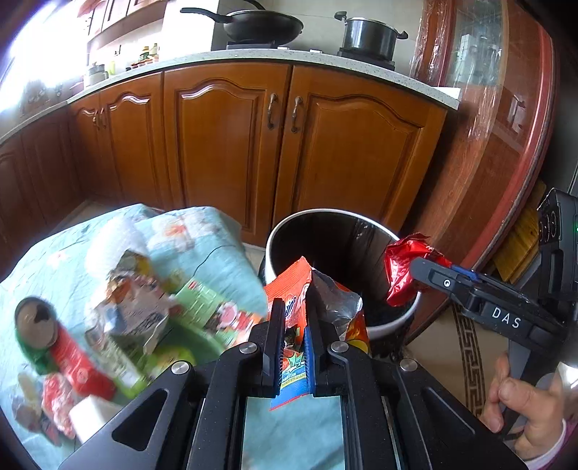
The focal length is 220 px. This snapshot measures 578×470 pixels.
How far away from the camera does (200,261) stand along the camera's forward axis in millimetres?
275

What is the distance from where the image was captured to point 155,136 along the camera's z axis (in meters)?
0.639

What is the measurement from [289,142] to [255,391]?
593mm

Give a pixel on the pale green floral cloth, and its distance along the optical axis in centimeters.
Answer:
[216, 253], 29.0 centimeters

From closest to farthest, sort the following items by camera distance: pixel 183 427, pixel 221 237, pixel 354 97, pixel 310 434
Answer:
pixel 183 427 → pixel 310 434 → pixel 221 237 → pixel 354 97

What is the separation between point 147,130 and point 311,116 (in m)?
0.605

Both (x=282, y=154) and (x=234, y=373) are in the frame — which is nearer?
(x=234, y=373)

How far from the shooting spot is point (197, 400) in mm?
57

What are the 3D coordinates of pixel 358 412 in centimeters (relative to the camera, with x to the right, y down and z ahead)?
(1.7, 4.2, 4.5)

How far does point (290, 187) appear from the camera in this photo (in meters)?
0.642

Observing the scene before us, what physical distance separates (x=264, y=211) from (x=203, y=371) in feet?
2.202

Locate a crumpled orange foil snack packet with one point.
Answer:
[294,310]

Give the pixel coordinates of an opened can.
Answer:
(34,319)

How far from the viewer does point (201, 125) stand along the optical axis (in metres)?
0.585

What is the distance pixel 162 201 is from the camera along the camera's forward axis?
0.821m

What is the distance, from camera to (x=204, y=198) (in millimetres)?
751

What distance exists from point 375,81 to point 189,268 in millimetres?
566

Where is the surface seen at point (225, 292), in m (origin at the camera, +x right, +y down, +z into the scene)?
(-0.076, 0.052, 0.247)

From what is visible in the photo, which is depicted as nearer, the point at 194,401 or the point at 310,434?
the point at 194,401

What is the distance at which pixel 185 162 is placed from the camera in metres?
0.679
